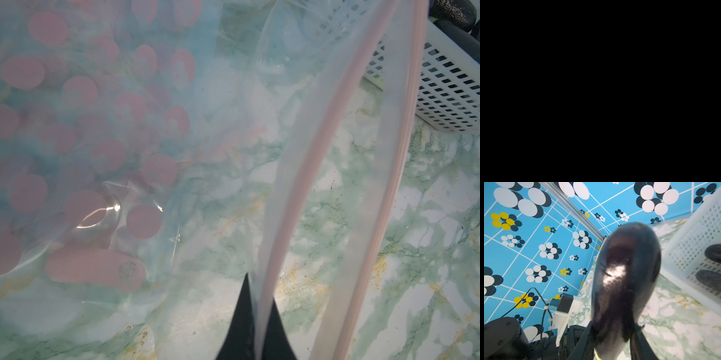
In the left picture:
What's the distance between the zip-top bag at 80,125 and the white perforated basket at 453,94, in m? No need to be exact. 0.40 m
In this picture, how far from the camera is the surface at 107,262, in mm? 180 mm
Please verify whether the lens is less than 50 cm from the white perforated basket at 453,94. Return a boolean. true
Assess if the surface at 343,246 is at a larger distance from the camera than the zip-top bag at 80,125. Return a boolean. true
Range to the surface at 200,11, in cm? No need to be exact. 22 cm
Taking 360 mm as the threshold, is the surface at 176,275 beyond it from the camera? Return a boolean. false
